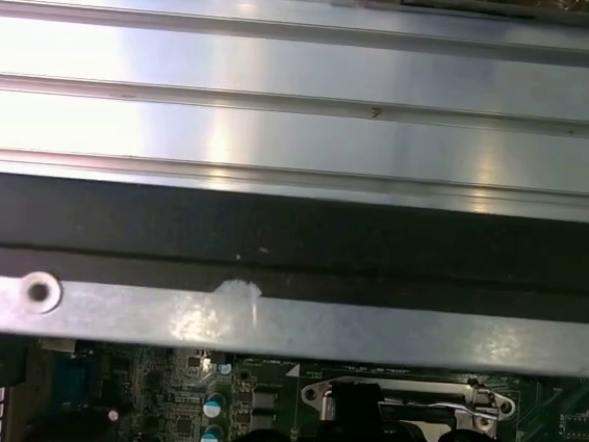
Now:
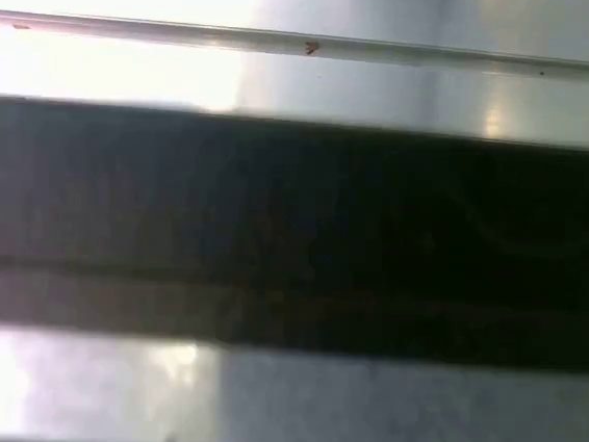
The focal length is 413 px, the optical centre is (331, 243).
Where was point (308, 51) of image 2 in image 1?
[374, 115]
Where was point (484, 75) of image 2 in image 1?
[524, 134]
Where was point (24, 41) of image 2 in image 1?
[135, 109]
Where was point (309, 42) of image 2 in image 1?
[374, 107]
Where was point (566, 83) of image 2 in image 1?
out of view
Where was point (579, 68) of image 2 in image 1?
out of view
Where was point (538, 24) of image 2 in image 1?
[567, 93]
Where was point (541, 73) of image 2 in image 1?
[572, 132]
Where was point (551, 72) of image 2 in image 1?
[579, 131]
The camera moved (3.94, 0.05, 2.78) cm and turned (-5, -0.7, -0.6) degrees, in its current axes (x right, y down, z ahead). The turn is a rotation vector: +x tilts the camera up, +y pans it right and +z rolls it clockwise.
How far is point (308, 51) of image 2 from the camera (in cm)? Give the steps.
In image 1: (374, 115)
Lens distortion: small
With the camera's turn undone = (374, 115) rotated by (5, 0.7, 0.6) degrees = (382, 75)
Parallax in x = 382 − 308 = 74 px
Pixels from centre = 382 − 331 = 51 px
Depth = (focal length × move right − pixels from centre × move ahead) / parallax = (413 × 3.94 − 51 × 2.78) / 74 = (1627.22 − 141.78) / 74 = 1485.44 / 74 = 20.1 cm
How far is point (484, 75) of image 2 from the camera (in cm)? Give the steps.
In image 1: (524, 134)
Lens distortion: small
With the camera's turn undone = (524, 134) rotated by (5, 0.7, 0.6) degrees = (537, 96)
Parallax in x = 537 − 484 = 53 px
Pixels from centre = 537 − 331 = 206 px
Depth = (focal length × move right − pixels from centre × move ahead) / parallax = (413 × 3.94 − 206 × 2.78) / 53 = (1627.22 − 572.68) / 53 = 1054.54 / 53 = 19.9 cm
